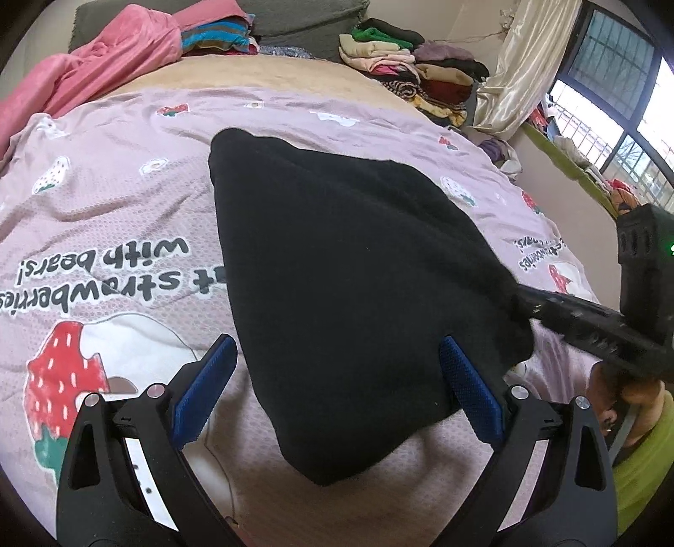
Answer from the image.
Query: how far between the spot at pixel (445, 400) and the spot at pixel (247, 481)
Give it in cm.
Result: 10.5 centimeters
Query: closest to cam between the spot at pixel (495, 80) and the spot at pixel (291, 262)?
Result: The spot at pixel (291, 262)
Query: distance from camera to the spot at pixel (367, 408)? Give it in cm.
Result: 10.0 centimeters
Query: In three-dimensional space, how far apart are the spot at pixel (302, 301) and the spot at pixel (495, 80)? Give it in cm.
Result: 210.4 centimeters
